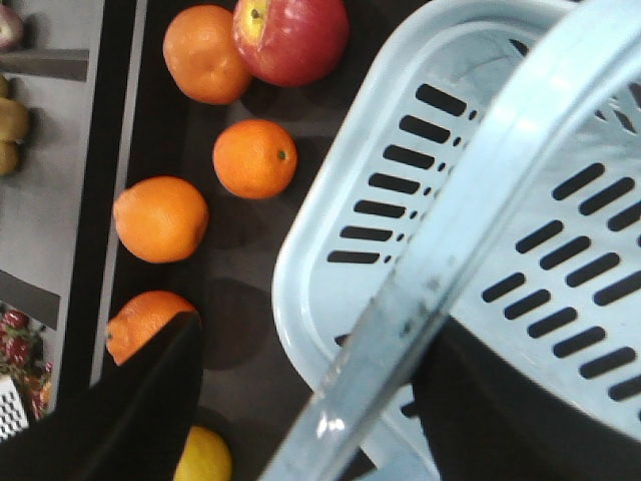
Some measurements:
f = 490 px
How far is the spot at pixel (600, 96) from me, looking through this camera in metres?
The range from the camera to the spot at pixel (600, 96) is 0.093 metres.

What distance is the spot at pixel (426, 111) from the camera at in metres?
The spot at pixel (426, 111) sits 0.245 metres from the camera.

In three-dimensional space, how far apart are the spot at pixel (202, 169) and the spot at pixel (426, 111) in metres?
The Euclidean distance from the spot at pixel (202, 169) to the spot at pixel (426, 111) measures 0.374 metres.

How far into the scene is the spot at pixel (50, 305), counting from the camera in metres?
The spot at pixel (50, 305) has a depth from the camera of 0.808 metres.

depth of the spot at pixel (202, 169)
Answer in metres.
The photo places the spot at pixel (202, 169) at a depth of 0.573 metres.

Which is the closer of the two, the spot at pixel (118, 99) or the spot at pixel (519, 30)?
Weighing the spot at pixel (118, 99) against the spot at pixel (519, 30) for camera distance, the nearer is the spot at pixel (519, 30).

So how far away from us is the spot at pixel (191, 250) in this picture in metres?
The distance between the lens and the spot at pixel (191, 250) is 0.526 metres.

